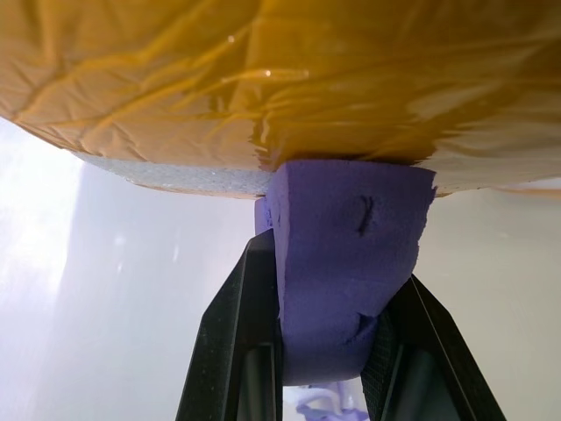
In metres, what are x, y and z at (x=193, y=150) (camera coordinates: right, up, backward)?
(-0.016, 0.011, -0.062)

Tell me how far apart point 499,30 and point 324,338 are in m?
0.055

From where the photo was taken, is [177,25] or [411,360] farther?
[411,360]

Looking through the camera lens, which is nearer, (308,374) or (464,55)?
(464,55)

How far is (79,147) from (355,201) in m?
0.056

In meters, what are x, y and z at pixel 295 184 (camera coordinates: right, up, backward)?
(0.002, 0.005, -0.057)

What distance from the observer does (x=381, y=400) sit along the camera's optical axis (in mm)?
66

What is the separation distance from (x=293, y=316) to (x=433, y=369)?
1.01 inches

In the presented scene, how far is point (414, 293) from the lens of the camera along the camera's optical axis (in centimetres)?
6.9

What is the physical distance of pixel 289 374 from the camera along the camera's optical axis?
0.070m

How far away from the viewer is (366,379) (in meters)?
0.073

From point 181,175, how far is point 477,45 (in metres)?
0.061

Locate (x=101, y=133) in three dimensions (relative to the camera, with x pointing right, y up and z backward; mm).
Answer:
(-33, 14, -62)

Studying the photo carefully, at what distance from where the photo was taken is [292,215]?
57mm

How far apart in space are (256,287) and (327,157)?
2.9 cm

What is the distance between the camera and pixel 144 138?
0.202 feet

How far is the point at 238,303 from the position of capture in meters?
0.065

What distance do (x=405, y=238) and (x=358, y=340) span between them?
0.023 metres

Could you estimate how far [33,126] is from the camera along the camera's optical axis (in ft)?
0.212

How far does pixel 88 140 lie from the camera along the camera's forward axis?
0.066 metres
